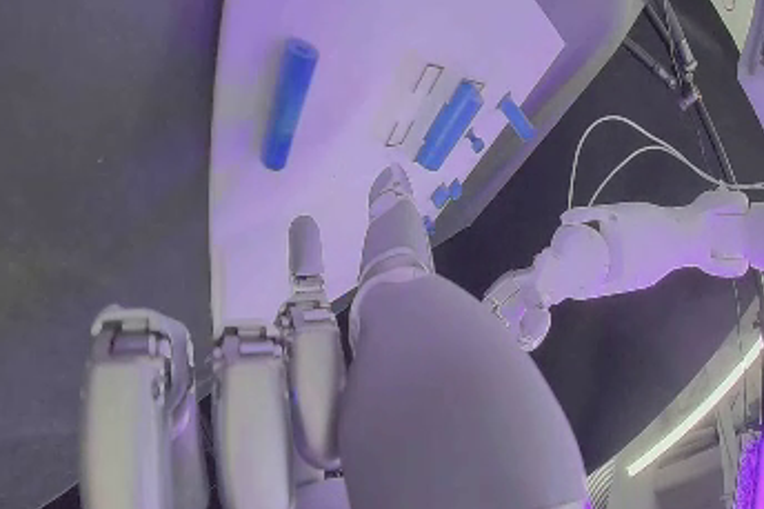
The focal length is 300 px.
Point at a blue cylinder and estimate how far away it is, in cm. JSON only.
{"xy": [298, 58], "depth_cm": 9.8}
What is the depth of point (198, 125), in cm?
10.7
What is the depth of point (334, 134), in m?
0.166
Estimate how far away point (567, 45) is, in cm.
27.7
